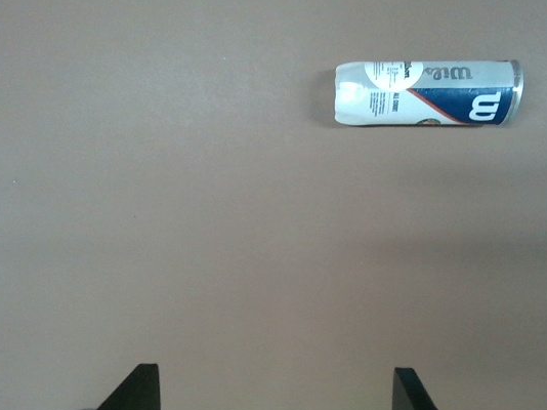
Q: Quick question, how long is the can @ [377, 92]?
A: 8.5 inches
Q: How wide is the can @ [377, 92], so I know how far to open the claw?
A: 2.8 inches
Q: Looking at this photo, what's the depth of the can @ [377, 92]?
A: 18.5 inches
